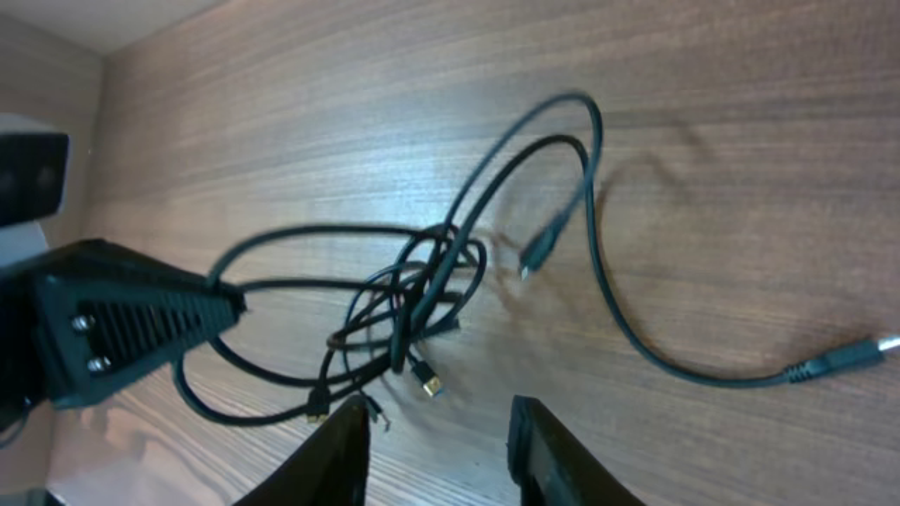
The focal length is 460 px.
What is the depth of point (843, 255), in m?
0.245
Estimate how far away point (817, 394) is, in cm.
24.5
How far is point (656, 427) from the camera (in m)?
0.286
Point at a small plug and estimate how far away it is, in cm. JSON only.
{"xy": [423, 371], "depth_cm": 38.1}
